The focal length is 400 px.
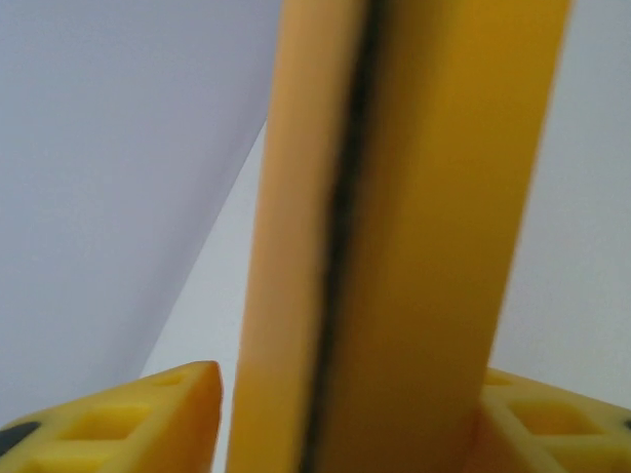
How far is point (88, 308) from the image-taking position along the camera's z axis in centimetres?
49.0

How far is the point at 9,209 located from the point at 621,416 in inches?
20.78

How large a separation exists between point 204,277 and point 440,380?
45.5cm

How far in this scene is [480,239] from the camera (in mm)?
53

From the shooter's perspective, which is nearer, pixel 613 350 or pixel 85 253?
pixel 613 350

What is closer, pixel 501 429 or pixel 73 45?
pixel 501 429

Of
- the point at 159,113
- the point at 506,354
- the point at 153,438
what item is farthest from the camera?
the point at 159,113

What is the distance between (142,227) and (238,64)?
27.2 centimetres

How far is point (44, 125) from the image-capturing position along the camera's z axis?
1.437 feet

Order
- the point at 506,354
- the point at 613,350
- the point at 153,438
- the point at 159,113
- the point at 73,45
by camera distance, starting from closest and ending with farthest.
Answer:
the point at 153,438
the point at 613,350
the point at 506,354
the point at 73,45
the point at 159,113

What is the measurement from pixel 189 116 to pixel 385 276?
551 millimetres

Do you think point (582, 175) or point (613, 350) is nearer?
point (613, 350)

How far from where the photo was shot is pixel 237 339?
0.387 m

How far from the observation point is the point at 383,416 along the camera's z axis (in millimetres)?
60

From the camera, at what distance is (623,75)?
0.246 m

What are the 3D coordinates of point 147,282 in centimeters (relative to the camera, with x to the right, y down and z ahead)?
(-22.3, 6.1, 53.2)

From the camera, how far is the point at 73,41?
44.6cm

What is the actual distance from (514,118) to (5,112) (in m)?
0.518

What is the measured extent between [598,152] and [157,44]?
19.56 inches

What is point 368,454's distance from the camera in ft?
0.201

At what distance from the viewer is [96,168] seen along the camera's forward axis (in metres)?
0.478

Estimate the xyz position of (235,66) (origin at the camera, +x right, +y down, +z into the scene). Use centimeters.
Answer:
(-11.6, -24.7, 57.9)

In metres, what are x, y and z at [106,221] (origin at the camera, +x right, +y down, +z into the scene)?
(-0.258, -0.019, 0.491)
